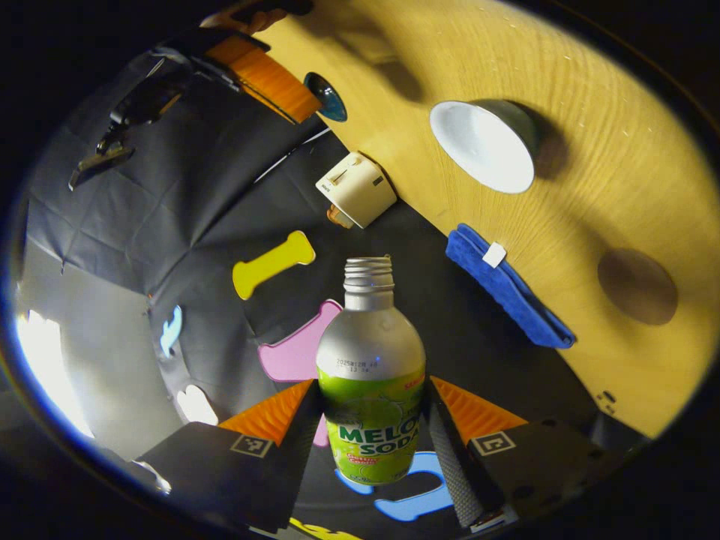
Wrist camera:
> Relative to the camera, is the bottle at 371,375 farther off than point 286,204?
no
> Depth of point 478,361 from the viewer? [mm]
It's roughly 433 mm from the lens.
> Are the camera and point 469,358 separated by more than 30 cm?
yes
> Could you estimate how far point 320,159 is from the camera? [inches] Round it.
It's 26 in away.
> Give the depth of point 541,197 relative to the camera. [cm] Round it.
Approximately 18 cm.
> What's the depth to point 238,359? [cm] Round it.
It's roughly 62 cm from the lens.
